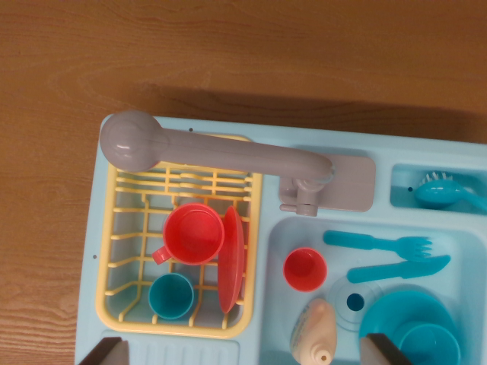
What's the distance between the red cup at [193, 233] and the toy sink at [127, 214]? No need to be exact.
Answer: Around 3 inches
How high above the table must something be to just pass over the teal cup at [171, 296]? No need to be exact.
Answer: Around 4 inches
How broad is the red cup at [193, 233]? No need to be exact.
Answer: Around 2 inches
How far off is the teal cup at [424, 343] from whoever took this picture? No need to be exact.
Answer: Around 18 inches
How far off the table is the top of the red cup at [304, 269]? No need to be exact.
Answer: Around 3 inches
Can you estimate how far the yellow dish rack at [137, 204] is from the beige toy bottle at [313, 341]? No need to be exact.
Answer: Around 9 inches
